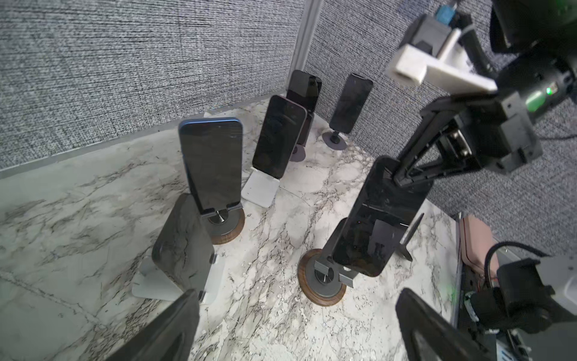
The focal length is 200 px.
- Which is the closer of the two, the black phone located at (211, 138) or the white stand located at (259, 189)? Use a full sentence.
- Of the two, the black phone located at (211, 138) and the white stand located at (259, 189), the one nearest the camera is the black phone.
